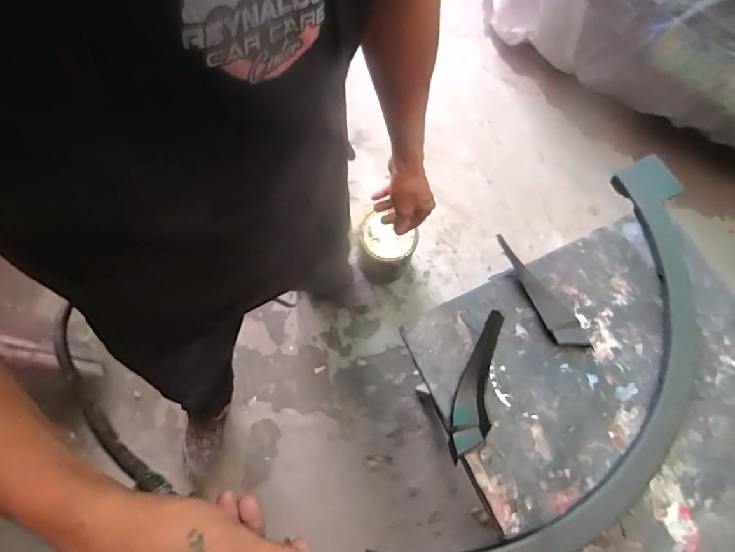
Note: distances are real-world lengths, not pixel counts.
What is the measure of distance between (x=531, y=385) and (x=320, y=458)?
72.6cm

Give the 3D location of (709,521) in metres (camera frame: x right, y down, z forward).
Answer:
(0.491, 0.353, 0.642)

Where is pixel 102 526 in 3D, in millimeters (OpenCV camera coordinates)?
(-140, 132, 237)

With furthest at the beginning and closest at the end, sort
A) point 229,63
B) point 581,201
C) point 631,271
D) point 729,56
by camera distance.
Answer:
1. point 581,201
2. point 729,56
3. point 631,271
4. point 229,63

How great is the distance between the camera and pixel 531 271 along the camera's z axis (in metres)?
0.750

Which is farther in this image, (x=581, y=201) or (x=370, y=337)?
(x=581, y=201)

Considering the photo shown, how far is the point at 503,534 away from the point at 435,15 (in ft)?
2.190

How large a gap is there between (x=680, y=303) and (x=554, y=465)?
0.341 m

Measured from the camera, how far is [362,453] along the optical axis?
4.014 ft

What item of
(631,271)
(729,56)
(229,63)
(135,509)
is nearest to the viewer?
(229,63)

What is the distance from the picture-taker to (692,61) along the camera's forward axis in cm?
123.8

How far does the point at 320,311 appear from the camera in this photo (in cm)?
132.2

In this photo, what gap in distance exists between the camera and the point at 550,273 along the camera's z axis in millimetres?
760

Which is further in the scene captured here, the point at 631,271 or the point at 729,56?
the point at 729,56

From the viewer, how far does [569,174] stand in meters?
1.471

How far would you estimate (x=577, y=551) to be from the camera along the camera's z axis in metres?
0.627

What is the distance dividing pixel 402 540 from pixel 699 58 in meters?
1.515

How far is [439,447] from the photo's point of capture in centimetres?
118.0

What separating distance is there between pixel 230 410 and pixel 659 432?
1004 mm

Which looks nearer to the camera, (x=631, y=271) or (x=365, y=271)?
(x=631, y=271)

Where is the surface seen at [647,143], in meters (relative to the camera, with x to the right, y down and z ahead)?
(0.938, -0.444, 1.497)

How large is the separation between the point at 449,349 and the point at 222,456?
0.786 m

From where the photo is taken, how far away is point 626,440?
67.6 cm
